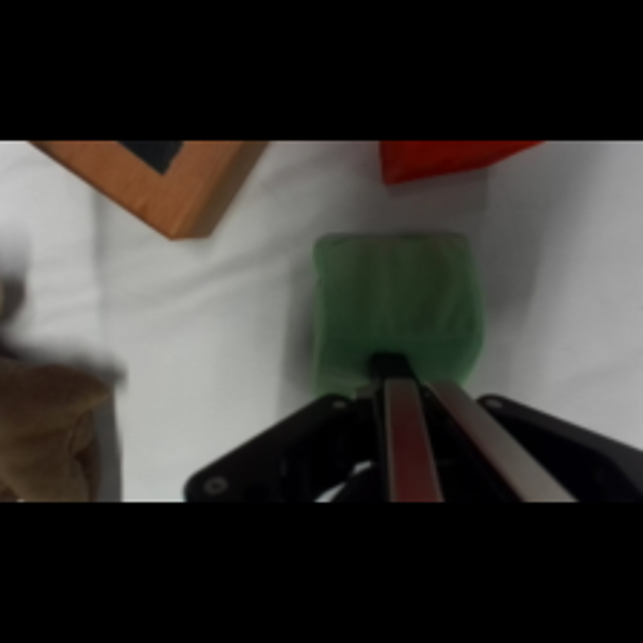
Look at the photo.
Operator: Say the depth of the wooden block at (159, 179). Roughly is fine.
Robot: 0.15 metres
Operator: is the camera less than 0.1 metres away from the surface at (67, 457)
Robot: nope
Operator: Could you estimate how far the surface at (417, 222) is from the camera? Roughly is fine.
Robot: 0.19 metres
Operator: How much distance separates the camera from the surface at (357, 185)? Roughly is fine.
Robot: 0.19 metres
Operator: How far apart, point to point, are the wooden block at (159, 179) and the surface at (67, 457)? Roughly is fine.
Robot: 0.15 metres
